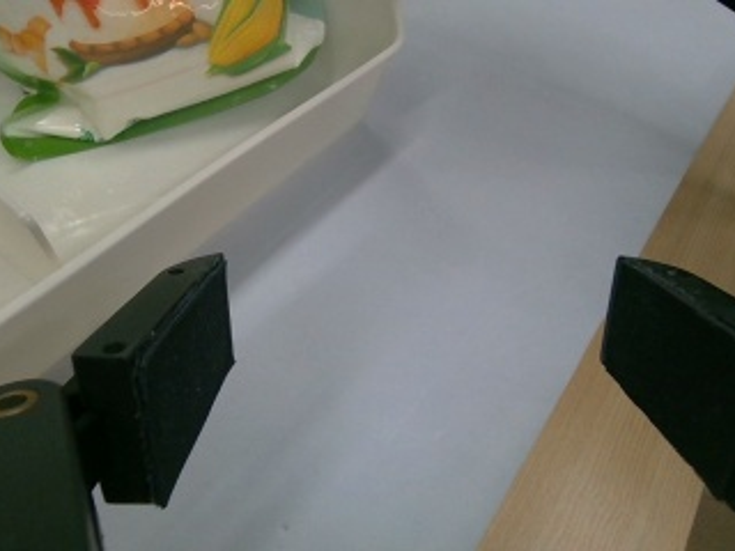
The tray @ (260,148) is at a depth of 15.8 cm.
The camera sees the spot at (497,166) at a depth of 25.6 cm.
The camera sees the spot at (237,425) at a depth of 16.2 cm.
